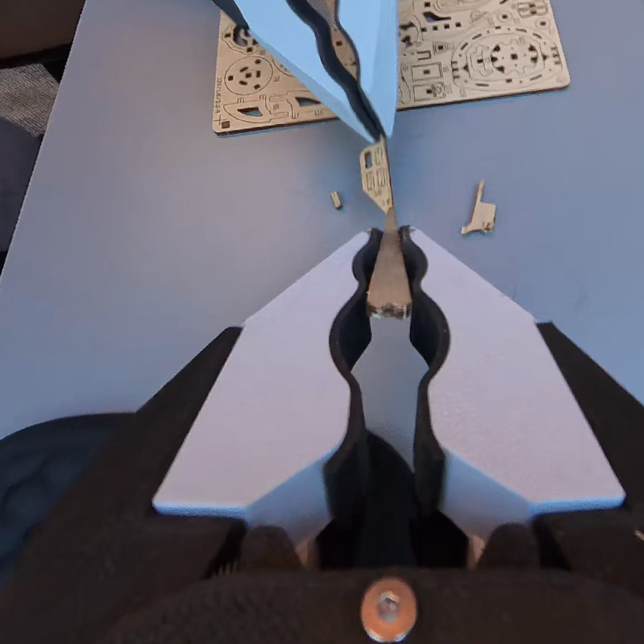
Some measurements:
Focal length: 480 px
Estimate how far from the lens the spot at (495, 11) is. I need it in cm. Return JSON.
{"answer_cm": 22.7}
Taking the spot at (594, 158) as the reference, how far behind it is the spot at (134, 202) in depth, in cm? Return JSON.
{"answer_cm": 5.6}
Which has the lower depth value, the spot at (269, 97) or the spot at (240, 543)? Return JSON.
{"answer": "spot at (240, 543)"}
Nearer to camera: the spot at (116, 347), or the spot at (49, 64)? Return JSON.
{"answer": "spot at (116, 347)"}
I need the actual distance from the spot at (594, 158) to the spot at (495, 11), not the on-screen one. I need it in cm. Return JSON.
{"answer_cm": 10.2}
